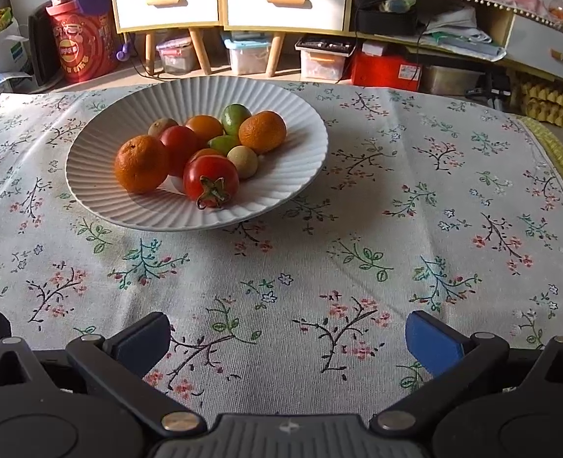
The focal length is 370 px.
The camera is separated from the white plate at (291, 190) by 230 millimeters.
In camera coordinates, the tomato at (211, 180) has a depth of 219 millimeters.
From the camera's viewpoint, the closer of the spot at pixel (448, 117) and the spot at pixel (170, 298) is the spot at pixel (170, 298).
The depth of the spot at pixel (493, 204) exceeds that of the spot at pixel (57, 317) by 67 millimeters.
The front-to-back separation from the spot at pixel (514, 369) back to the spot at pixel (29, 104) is 344 millimeters.
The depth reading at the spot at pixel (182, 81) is 332 millimeters.
